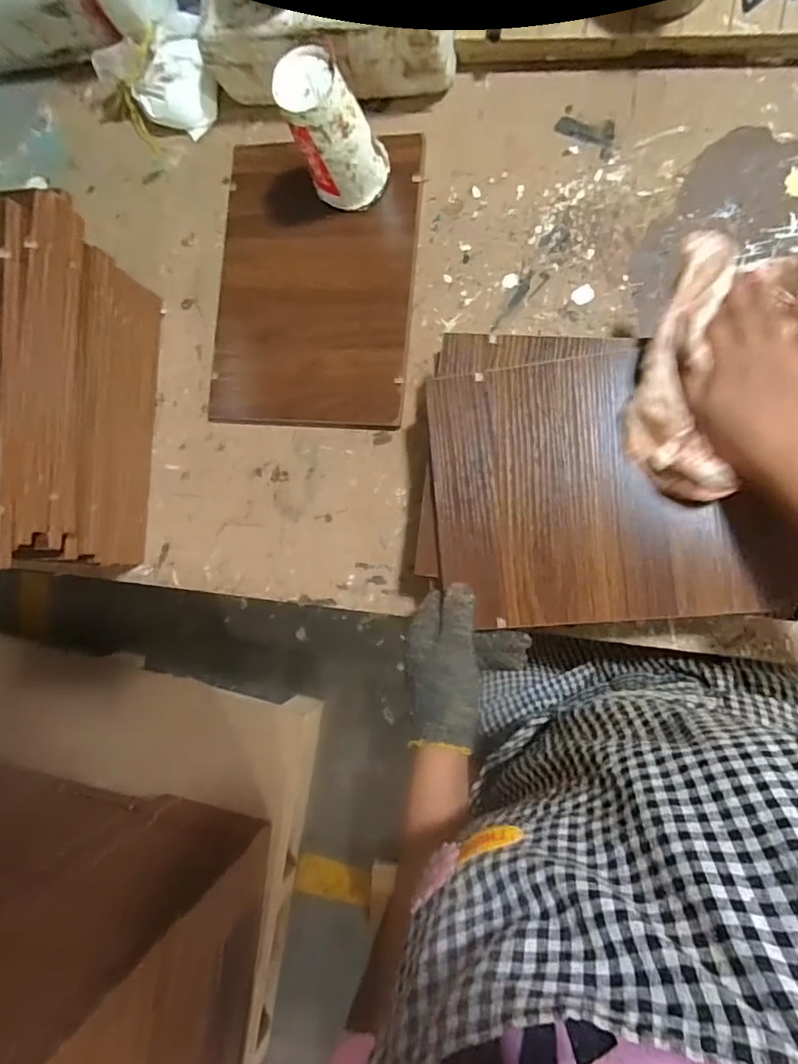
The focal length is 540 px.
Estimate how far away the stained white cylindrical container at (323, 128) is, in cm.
53.3
